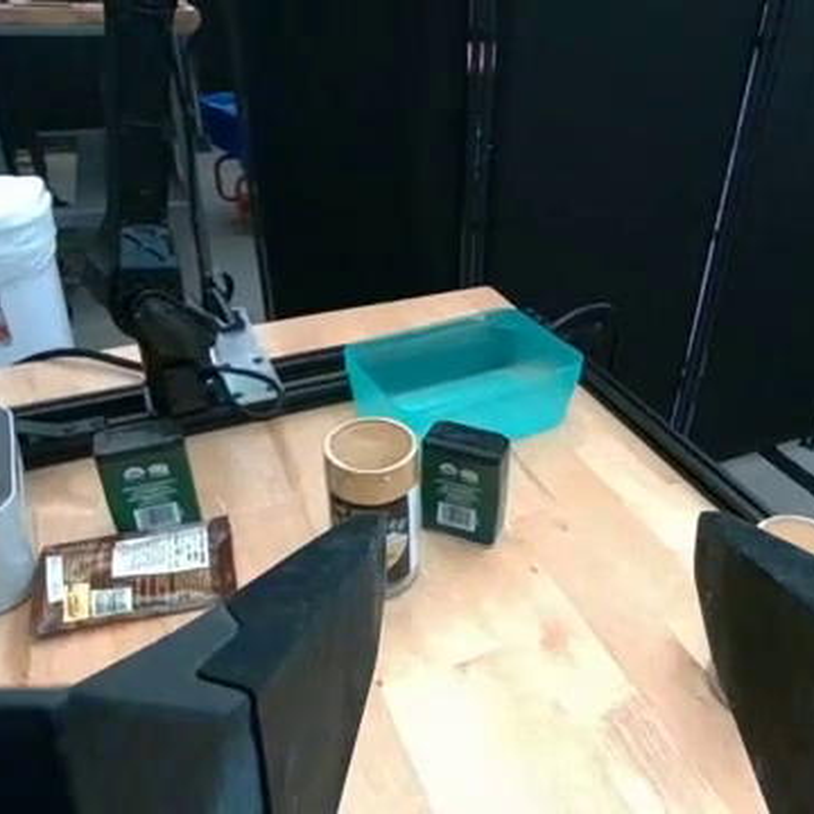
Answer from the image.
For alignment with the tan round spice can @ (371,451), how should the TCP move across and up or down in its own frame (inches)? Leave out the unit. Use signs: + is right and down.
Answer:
[-2.9, 5.2]
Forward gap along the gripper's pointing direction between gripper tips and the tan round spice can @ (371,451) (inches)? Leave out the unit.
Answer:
12.9
